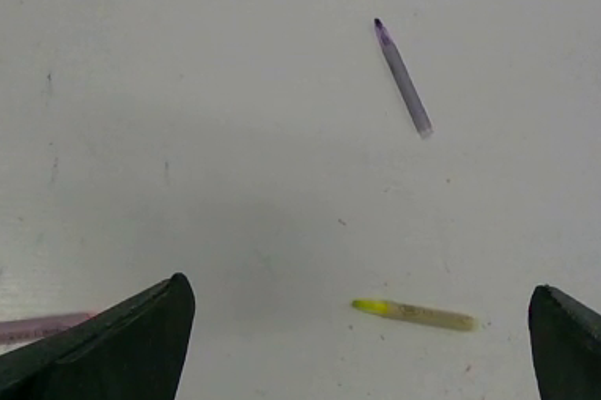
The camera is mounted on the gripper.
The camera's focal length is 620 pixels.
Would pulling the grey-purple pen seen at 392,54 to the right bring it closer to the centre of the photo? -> No.
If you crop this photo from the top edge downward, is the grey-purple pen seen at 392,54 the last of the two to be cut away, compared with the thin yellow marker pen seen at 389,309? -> No.
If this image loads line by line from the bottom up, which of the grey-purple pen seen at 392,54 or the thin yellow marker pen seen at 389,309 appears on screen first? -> The thin yellow marker pen.
